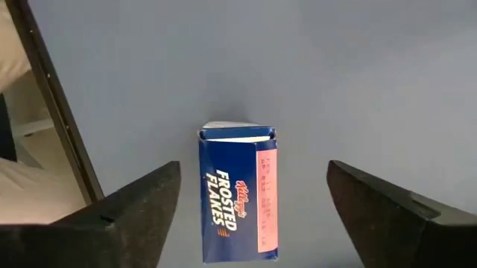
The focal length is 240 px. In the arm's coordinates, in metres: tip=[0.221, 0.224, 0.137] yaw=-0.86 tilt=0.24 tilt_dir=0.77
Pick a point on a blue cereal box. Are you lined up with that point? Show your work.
Blue cereal box: at (237, 144)
Going straight down, the gripper lands at: (257, 162)
Offset right in the picture ≈ -0.011 m
Offset up in the picture ≈ 0.010 m
Picture right, in the arm's axes = (cos(yaw), sin(yaw)) = (cos(-0.86), sin(-0.86)) = (0.652, -0.758)
Picture up, in the arm's axes = (-sin(yaw), cos(yaw)) = (0.758, 0.652)
Move = offset right · picture right + offset up · picture up = -0.011 · (0.652, -0.758) + 0.010 · (0.758, 0.652) = (0.000, 0.015) m
Target = tip + move = (0.221, 0.224) + (0.000, 0.015) = (0.221, 0.239) m
Length of the move = √(0.000² + 0.015²) = 0.015 m
Lined up (within 0.02 m)? 0.015 < 0.02, so yes
